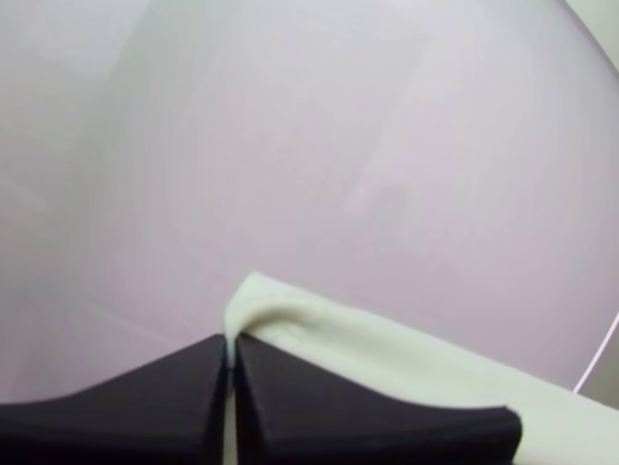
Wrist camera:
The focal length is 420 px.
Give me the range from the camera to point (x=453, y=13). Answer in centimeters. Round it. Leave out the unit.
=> 66
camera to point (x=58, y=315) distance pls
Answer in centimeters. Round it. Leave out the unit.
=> 58
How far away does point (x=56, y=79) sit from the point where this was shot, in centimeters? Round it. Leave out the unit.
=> 51
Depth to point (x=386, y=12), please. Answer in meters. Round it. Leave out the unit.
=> 0.63
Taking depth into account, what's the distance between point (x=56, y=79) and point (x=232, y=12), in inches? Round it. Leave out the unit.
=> 11
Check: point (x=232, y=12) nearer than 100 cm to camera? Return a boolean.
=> True
